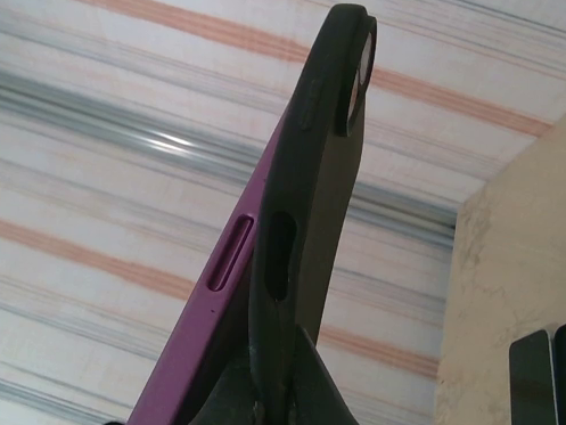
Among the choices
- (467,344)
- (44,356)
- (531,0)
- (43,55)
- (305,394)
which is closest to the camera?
(305,394)

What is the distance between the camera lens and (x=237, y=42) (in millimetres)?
596

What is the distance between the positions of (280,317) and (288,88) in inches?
23.60

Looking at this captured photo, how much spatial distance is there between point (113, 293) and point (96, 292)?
0.03 meters

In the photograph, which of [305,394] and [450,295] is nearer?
[305,394]

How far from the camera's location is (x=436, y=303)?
2.604 ft

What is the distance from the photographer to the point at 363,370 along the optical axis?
738 millimetres

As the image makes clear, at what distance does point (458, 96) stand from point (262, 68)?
0.870 ft

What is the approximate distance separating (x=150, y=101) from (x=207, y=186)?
181 millimetres

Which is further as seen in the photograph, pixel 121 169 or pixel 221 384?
pixel 121 169

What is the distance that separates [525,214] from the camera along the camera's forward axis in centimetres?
57.0

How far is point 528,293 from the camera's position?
0.51 metres

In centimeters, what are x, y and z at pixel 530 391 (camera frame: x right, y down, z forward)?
(24.1, 17.4, 44.7)

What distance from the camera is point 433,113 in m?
0.61

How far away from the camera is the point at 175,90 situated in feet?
2.39

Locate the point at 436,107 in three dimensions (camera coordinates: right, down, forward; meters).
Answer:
(0.206, -0.141, 0.601)

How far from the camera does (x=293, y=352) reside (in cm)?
8.4

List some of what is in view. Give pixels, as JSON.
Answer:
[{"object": "black rubbery phone case", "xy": [321, 154]}]
